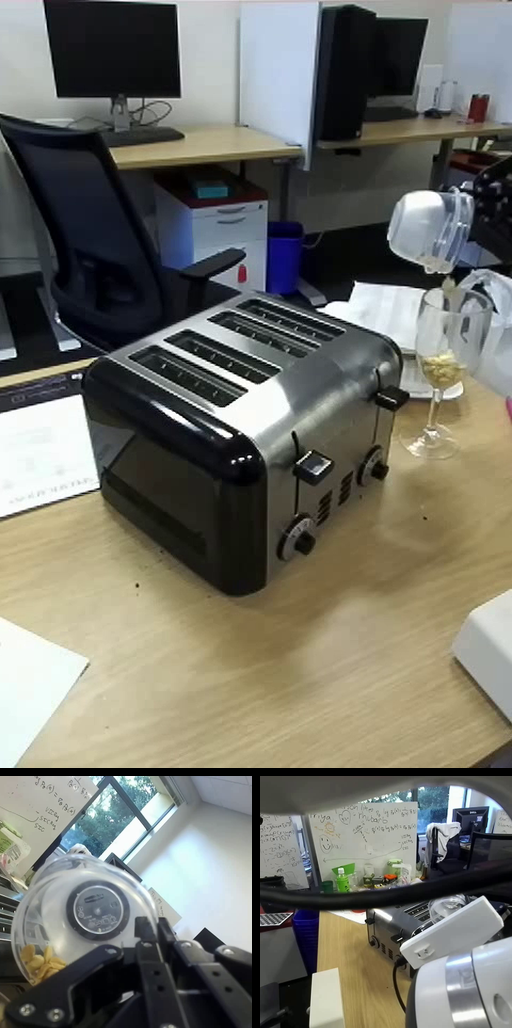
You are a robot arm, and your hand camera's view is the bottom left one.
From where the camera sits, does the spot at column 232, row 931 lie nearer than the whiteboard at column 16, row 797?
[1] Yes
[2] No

2

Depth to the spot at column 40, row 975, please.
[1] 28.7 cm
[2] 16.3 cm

2

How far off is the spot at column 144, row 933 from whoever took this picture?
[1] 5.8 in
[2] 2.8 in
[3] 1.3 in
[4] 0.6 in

1

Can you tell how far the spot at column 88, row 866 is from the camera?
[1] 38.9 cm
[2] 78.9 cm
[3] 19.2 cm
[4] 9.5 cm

3

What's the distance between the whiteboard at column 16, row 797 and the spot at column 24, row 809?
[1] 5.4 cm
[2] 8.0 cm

1

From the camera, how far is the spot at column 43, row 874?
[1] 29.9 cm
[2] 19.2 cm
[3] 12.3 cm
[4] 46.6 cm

2

